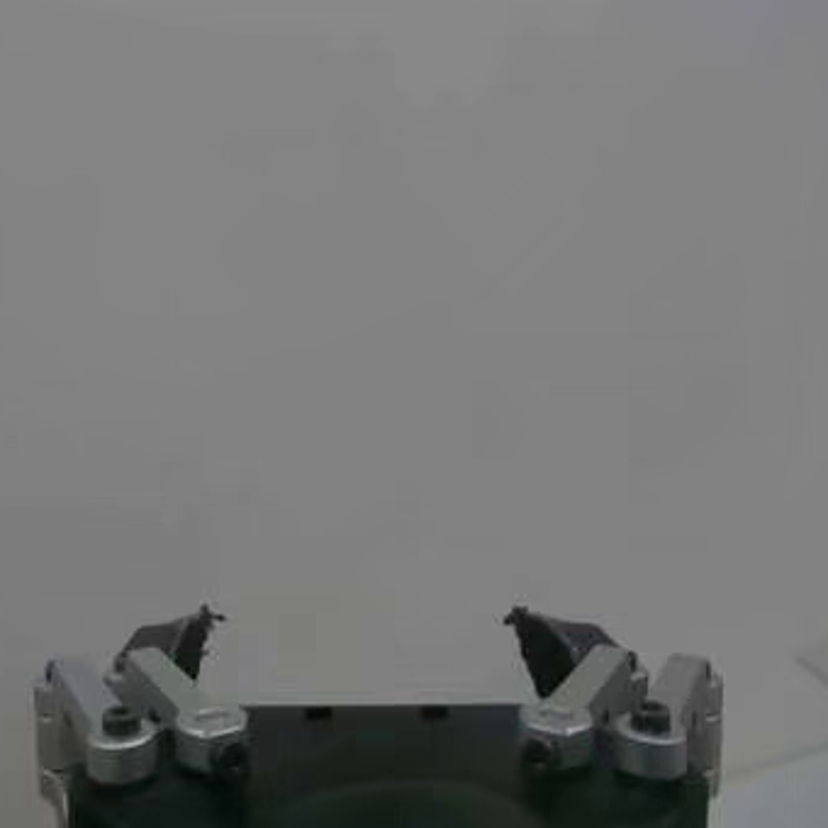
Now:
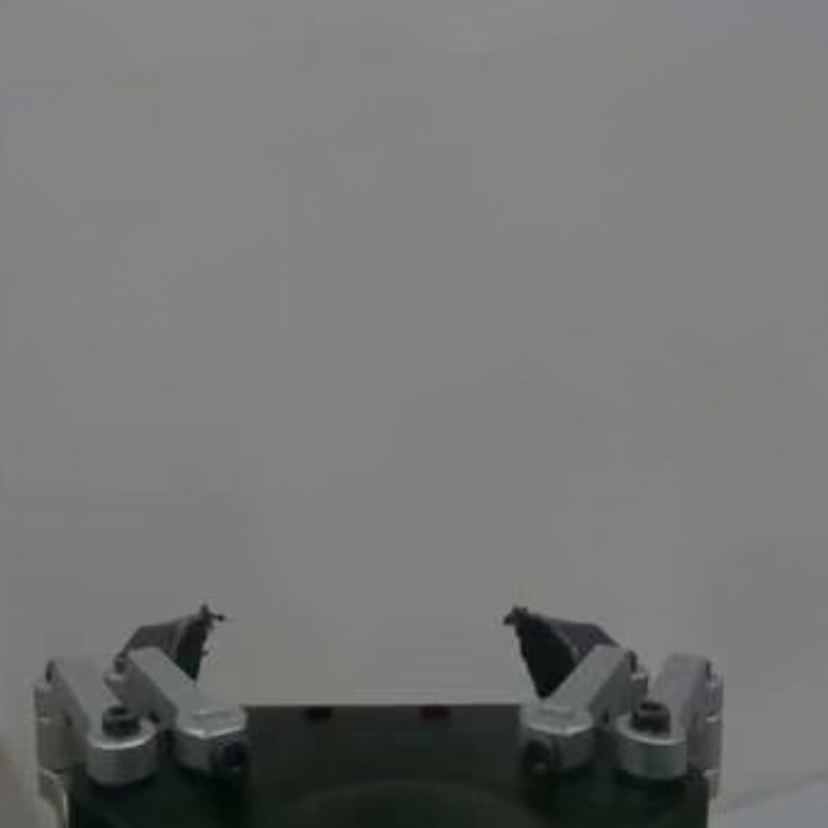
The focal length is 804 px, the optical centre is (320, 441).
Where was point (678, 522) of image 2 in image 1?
[619, 524]
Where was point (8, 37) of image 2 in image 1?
out of view
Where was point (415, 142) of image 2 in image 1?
[366, 144]
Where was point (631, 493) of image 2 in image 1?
[574, 495]
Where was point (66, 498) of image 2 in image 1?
[11, 494]
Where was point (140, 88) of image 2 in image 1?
[91, 81]
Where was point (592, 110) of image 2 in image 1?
[541, 118]
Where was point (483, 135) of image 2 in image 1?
[434, 138]
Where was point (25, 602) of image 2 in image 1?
out of view
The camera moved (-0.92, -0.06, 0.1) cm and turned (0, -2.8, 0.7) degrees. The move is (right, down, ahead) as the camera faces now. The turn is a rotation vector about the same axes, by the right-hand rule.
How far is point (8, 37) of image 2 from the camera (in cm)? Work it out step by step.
Same point in image 1: out of view, so can't triangulate
Depth by eye ≈ 63.1 cm
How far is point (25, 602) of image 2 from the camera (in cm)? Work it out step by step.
Same point in image 1: out of view, so can't triangulate
Depth by eye ≈ 65.8 cm
